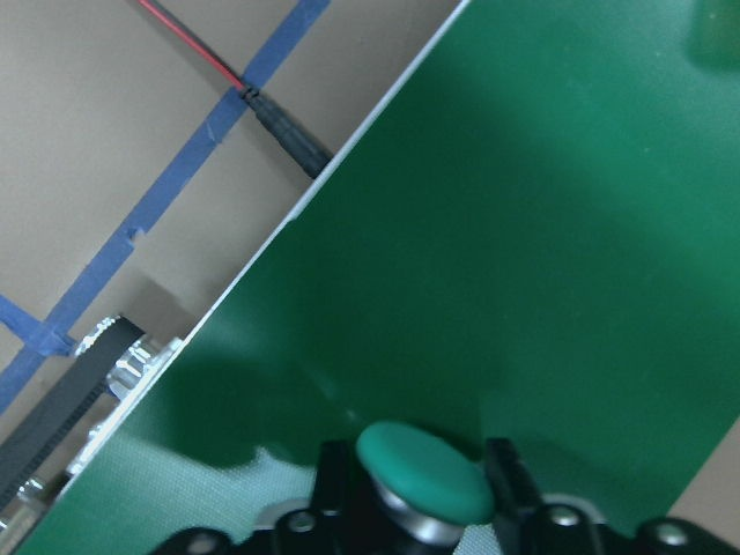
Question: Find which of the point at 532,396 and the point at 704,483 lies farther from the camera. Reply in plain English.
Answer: Looks like the point at 704,483.

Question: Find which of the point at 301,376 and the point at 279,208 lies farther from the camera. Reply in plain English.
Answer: Looks like the point at 279,208.

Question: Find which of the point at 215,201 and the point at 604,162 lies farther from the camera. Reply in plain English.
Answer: Looks like the point at 215,201.

